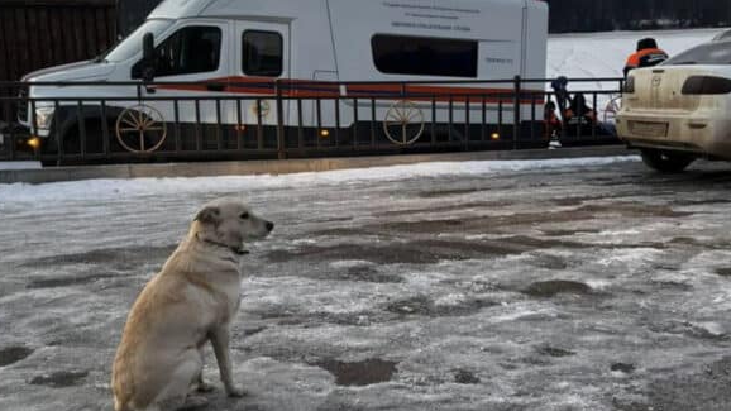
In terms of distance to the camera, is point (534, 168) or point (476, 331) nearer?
point (476, 331)

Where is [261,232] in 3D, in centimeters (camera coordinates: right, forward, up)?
(-49, 326, -12)

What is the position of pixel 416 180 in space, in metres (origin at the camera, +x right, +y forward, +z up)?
(0.73, 9.87, 0.36)

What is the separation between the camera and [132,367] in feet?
9.36

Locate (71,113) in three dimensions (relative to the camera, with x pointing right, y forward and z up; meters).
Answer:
(-4.35, 10.33, 1.37)

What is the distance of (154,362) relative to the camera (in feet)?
9.32

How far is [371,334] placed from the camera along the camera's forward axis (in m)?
3.88

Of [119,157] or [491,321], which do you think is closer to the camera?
[491,321]

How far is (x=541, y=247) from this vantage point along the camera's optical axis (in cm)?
581

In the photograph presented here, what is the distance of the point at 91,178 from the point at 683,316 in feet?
25.9

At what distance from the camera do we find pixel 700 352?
3.60m

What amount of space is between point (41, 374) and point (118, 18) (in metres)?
15.0

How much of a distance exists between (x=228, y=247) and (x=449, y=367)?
1.23 metres

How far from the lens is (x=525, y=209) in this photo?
24.8 feet

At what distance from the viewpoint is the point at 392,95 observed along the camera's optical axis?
40.3 ft

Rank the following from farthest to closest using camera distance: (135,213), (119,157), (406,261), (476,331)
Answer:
(119,157) → (135,213) → (406,261) → (476,331)

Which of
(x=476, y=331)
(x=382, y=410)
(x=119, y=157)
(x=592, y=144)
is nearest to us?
(x=382, y=410)

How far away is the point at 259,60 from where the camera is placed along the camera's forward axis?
1201 cm

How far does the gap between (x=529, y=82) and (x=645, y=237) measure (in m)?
7.29

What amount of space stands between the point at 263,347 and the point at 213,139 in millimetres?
8323

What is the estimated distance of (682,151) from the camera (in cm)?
863

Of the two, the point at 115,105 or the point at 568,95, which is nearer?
the point at 115,105

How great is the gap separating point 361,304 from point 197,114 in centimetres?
645
